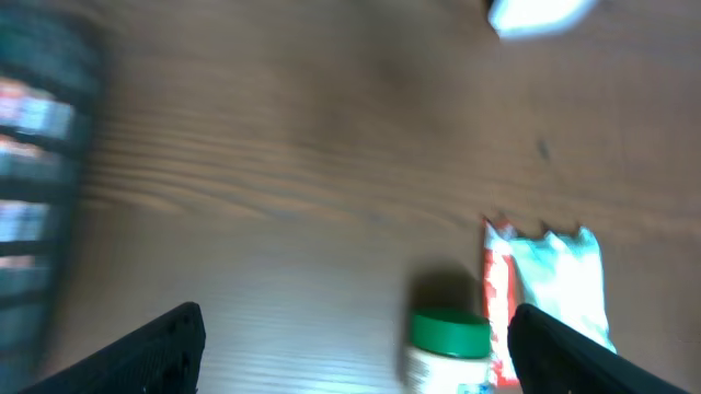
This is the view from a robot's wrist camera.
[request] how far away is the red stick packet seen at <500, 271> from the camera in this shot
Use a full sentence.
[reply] Measured from the camera, the red stick packet seen at <500, 271> is 12.4 inches away.
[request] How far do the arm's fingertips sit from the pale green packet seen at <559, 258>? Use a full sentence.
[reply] The pale green packet seen at <559, 258> sits 10.9 inches from the gripper's fingertips.
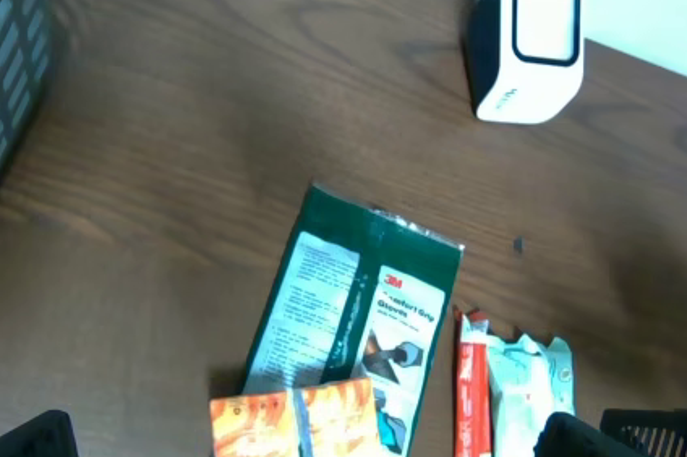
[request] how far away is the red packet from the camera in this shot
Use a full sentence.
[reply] Measured from the camera, the red packet is 15.7 inches away.
